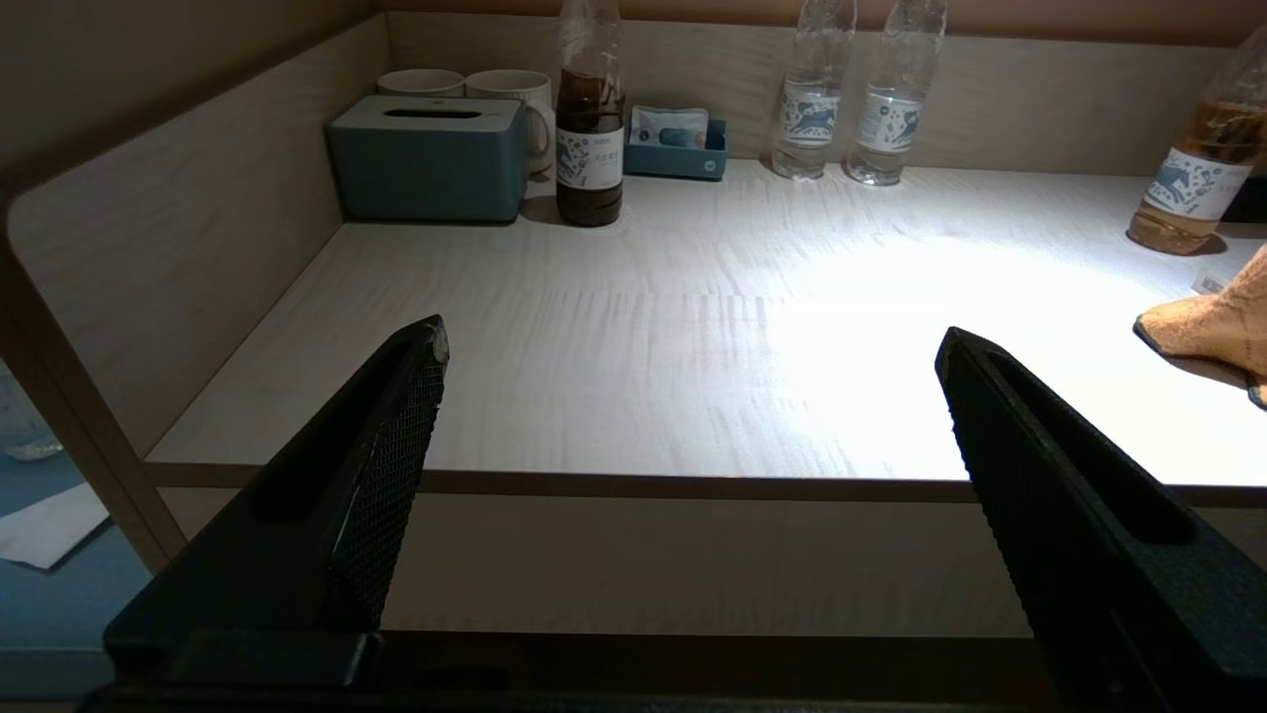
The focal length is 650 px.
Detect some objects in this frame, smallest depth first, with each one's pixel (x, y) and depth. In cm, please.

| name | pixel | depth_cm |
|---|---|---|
| brown cloth | [1229, 326] | 45.9 |
| bottle with dark liquid | [590, 120] | 56.6 |
| blue tissue box | [394, 157] | 58.3 |
| white paper | [586, 161] | 59.0 |
| white paper | [1186, 185] | 60.0 |
| bottle with amber liquid | [1181, 210] | 60.9 |
| white mug | [534, 88] | 68.2 |
| clear plastic water bottle | [903, 72] | 68.3 |
| white mug | [426, 82] | 69.8 |
| clear plastic water bottle | [803, 134] | 72.6 |
| blue tissue box | [709, 162] | 72.9 |
| small white packet | [651, 126] | 74.4 |

